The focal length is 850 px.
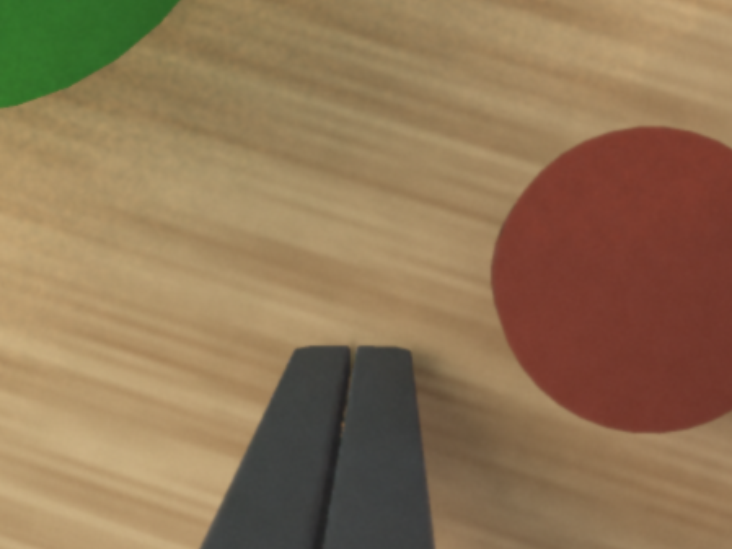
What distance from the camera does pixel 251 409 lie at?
0.119 metres

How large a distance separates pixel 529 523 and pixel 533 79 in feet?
0.199

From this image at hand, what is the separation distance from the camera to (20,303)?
123mm

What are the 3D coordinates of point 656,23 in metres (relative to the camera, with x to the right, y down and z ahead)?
(0.039, -0.033, 0.111)

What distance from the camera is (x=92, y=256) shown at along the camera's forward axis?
12.2 cm

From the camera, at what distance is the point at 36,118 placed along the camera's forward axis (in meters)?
0.122

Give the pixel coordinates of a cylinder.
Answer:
(649, 279)

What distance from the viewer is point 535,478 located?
0.114 m

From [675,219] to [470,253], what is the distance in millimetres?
35

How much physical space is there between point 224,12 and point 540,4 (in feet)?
0.142

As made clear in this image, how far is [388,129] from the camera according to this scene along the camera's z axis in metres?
0.116

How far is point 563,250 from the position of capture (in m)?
0.086

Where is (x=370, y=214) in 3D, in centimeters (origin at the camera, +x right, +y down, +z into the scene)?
(0.1, -0.8, 11.6)

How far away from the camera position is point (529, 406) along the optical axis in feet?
0.374

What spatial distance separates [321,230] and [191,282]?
0.020 metres
